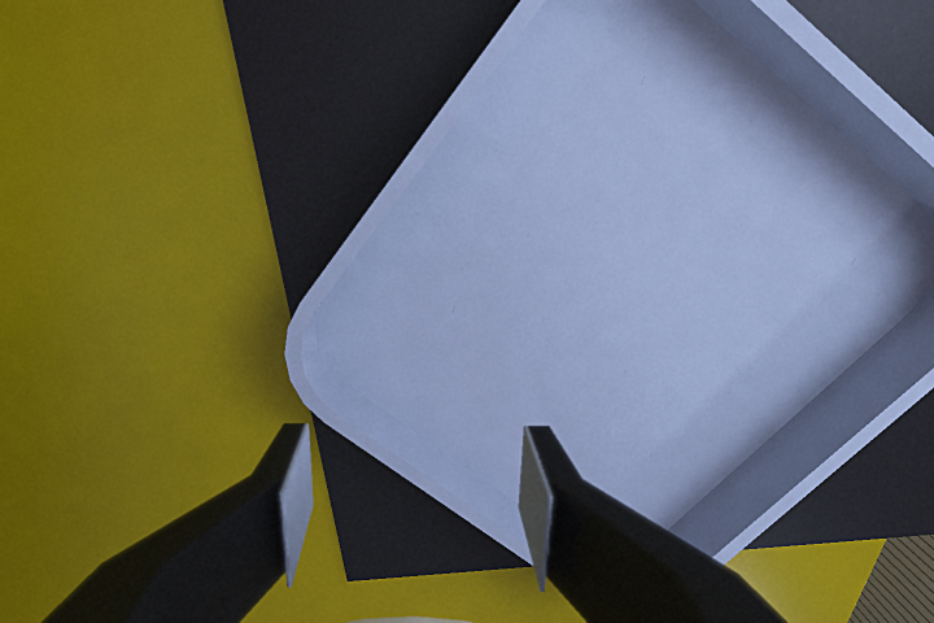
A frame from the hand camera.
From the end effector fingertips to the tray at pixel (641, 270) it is 164 millimetres.
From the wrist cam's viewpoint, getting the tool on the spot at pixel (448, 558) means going down.
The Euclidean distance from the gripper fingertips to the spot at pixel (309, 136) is 161 millimetres.
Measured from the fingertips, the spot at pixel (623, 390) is 168 millimetres away.
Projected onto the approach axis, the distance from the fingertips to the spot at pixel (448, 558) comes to 136 millimetres.
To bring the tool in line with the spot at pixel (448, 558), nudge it right.
